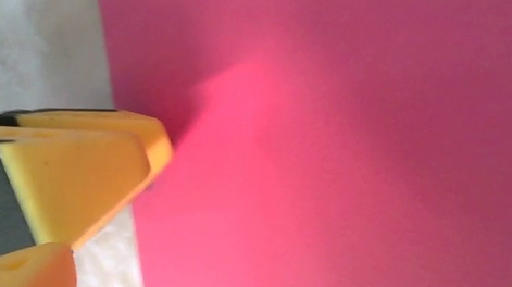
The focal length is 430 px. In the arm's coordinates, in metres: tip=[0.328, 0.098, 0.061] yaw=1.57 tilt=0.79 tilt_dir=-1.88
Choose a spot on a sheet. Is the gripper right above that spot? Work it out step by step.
Sheet: pixel (338, 109)
Where the gripper would land: (337, 190)
Error right in the picture ≈ 0.000 m
Error up in the picture ≈ 0.025 m
Picture right, in the arm's axes = (cos(yaw), sin(yaw)) = (cos(1.57), sin(1.57)) = (0.001, 1.000)
Picture up, in the arm's axes = (-sin(yaw), cos(yaw)) = (-1.000, 0.001)
Move = error right · picture right + error up · picture up = 0.000 · (0.001, 1.000) + 0.025 · (-1.000, 0.001) = (-0.025, 0.000) m
Goal = tip + move = (0.328, 0.098) + (-0.025, 0.000) = (0.303, 0.098) m
Length of the move = √((-0.025)² + 0.000²) = 0.025 m
Lined up (within 0.02 m)? 0.025 ≥ 0.02, so no
